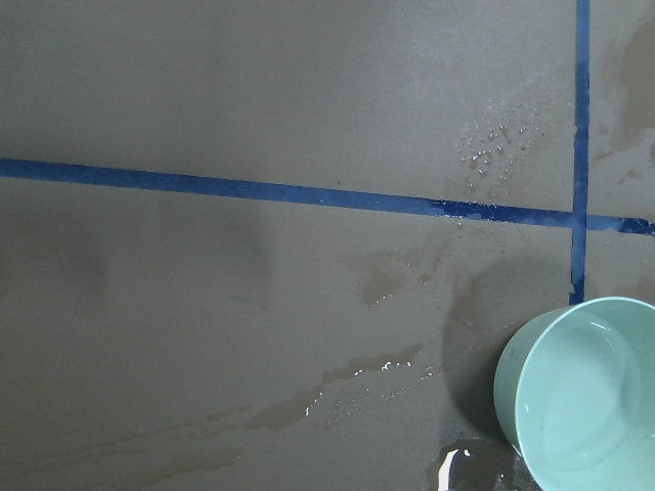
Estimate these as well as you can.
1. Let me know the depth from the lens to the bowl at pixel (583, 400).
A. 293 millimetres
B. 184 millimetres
A
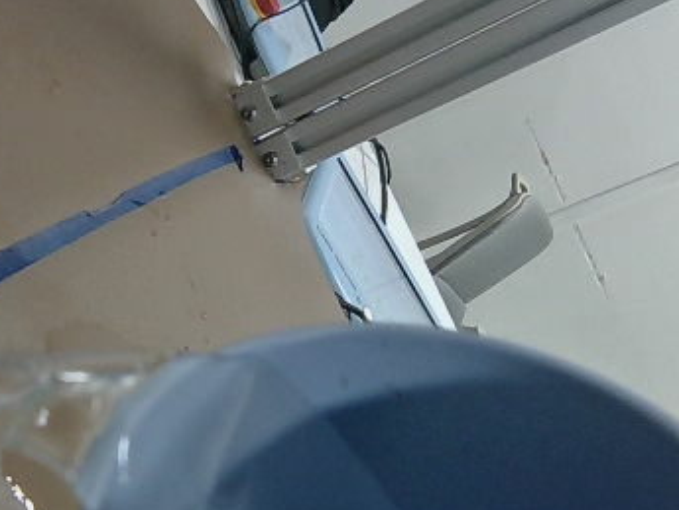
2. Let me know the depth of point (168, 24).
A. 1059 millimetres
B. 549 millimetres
B
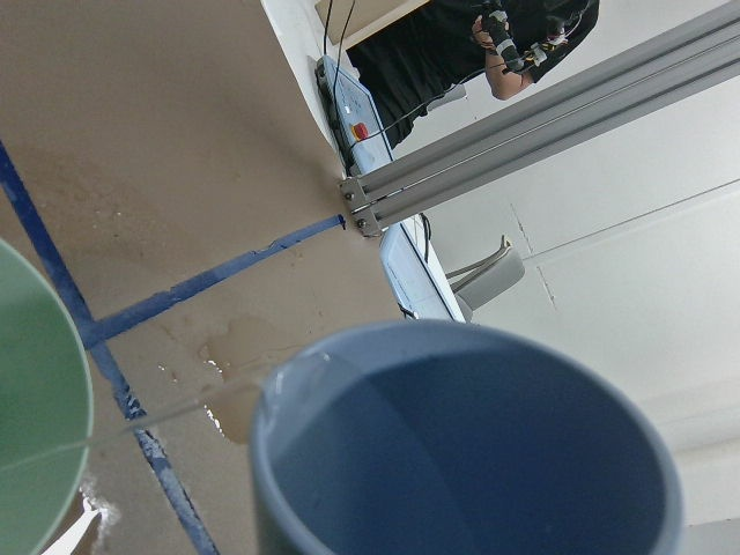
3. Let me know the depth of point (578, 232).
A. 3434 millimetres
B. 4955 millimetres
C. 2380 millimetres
C
